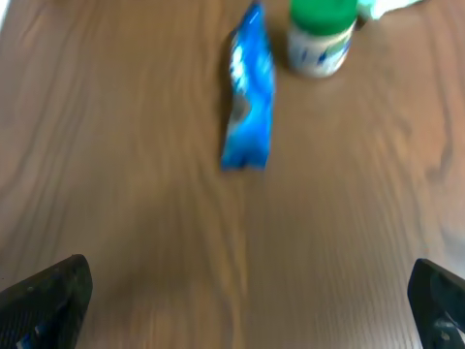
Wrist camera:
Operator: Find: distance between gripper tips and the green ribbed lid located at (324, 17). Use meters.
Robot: Around 0.281 meters, I'd say.
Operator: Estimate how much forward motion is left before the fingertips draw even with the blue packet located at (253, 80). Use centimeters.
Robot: 27.4 centimeters ahead.
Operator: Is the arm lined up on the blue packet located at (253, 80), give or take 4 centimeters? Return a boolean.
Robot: true
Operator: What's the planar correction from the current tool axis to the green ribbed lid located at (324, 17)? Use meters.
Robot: Move 0.069 meters to the right and 0.082 meters up.
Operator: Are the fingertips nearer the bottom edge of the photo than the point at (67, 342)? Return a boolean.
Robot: False.
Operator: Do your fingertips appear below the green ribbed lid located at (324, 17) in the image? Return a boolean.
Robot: True.
